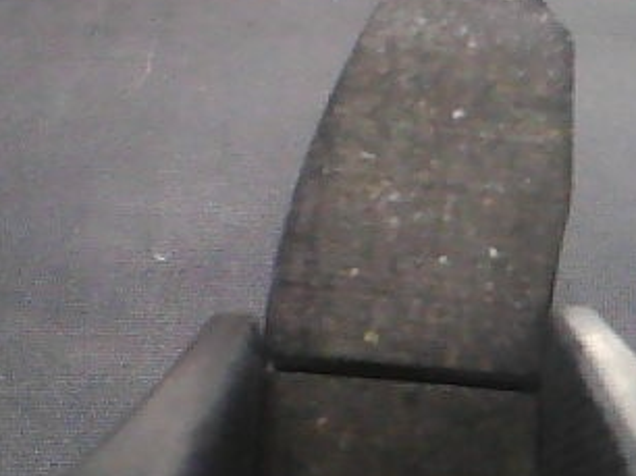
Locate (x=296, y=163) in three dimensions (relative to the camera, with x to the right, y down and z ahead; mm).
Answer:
(-12, -40, 554)

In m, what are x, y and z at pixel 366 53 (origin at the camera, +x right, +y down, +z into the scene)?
(0.006, -0.023, 0.126)

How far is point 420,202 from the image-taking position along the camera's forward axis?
0.120 meters

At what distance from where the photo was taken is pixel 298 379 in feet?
0.382

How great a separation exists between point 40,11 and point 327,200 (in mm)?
579

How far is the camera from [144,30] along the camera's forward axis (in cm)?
65.1

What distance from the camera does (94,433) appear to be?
0.408m

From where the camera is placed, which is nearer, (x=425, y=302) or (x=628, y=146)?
(x=425, y=302)

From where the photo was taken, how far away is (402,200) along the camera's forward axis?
12.0cm

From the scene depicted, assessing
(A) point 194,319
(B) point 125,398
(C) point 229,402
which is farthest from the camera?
(A) point 194,319

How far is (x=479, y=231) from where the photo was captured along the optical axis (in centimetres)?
12.0

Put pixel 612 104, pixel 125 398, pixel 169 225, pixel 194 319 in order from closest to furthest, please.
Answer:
pixel 125 398 < pixel 194 319 < pixel 169 225 < pixel 612 104

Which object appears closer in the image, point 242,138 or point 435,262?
point 435,262

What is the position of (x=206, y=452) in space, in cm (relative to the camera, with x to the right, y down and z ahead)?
(-1.0, 1.9, 9.8)

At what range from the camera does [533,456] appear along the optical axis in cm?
11.8

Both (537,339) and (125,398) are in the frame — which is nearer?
(537,339)

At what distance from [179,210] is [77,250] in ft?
0.175

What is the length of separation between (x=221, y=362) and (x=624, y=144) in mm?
529

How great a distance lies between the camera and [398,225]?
0.120 meters

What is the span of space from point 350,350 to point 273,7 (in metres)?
0.601

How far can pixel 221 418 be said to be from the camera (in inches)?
4.10

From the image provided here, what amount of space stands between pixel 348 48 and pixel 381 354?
521 mm
